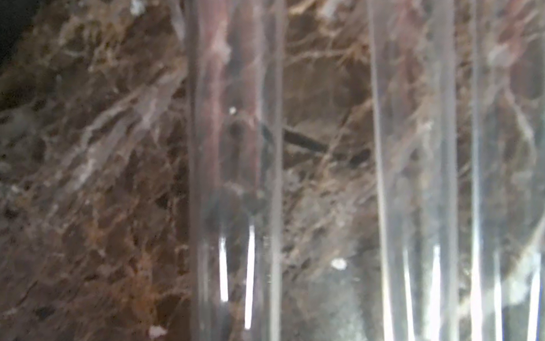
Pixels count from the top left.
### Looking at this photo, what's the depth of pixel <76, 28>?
About 0.084 m

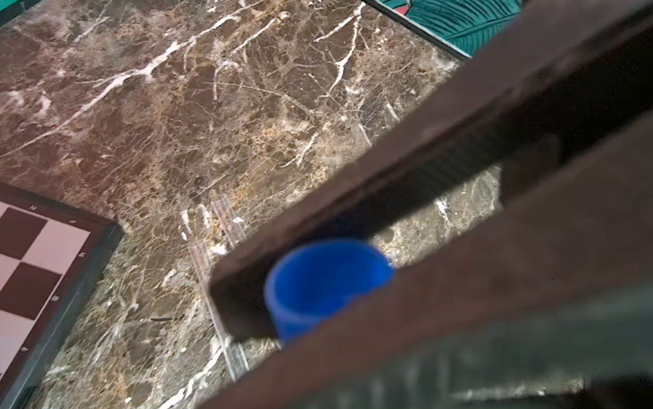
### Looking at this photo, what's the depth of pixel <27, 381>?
About 0.273 m

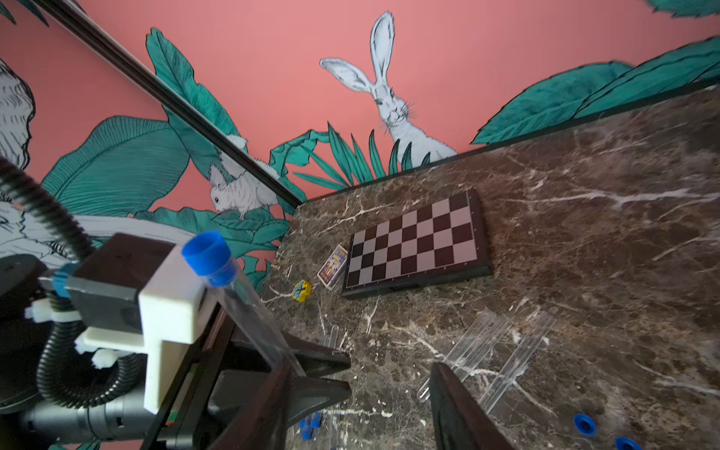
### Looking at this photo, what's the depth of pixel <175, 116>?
About 0.724 m

